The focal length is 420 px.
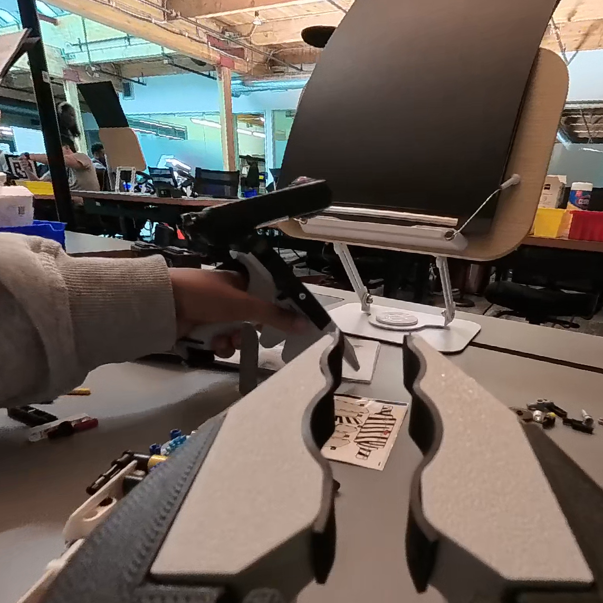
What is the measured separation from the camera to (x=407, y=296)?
9.099 feet

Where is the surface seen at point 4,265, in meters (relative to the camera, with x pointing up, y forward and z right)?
(0.016, 0.298, -0.171)

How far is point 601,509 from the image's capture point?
0.198 ft

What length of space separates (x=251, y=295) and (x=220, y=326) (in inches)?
1.53

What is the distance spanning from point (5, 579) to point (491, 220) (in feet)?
1.530

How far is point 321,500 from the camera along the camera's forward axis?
0.070 metres

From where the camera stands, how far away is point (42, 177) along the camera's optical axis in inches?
168.27

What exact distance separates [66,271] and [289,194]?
18.0 centimetres

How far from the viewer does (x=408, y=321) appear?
1.938ft

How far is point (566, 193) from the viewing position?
184.2 centimetres

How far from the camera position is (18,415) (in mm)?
353

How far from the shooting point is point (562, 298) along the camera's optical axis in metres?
1.867

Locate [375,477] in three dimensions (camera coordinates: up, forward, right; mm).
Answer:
(-119, 264, 51)

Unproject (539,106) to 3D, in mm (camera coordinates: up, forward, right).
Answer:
(201, 449, 255)

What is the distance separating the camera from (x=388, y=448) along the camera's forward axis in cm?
29.8
